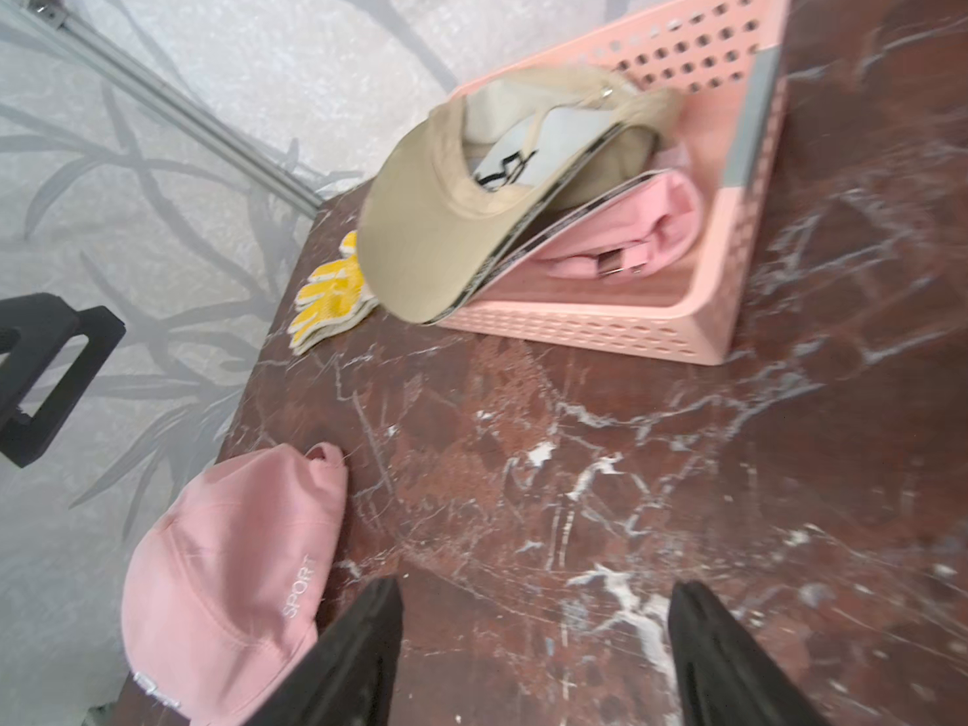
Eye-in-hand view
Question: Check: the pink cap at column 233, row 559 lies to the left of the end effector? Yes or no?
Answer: Yes

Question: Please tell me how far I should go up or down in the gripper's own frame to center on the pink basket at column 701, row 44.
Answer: Move the gripper 12.4 centimetres up.

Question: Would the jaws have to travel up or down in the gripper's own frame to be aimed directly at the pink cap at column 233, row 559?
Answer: The gripper should go down.

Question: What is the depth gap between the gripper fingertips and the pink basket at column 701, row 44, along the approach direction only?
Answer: That'd be 29.3 centimetres.

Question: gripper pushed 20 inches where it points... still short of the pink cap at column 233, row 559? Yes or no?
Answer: No

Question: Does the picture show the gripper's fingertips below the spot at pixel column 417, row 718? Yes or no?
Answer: No.

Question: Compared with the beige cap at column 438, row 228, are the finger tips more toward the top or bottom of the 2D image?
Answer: The finger tips are closer to the bottom edge than the beige cap at column 438, row 228.

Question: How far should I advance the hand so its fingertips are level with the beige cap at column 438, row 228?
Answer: 24.4 centimetres along the approach axis.

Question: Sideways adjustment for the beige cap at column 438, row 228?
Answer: That's 6.7 centimetres to the left.

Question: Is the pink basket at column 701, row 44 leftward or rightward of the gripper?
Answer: The answer is right.

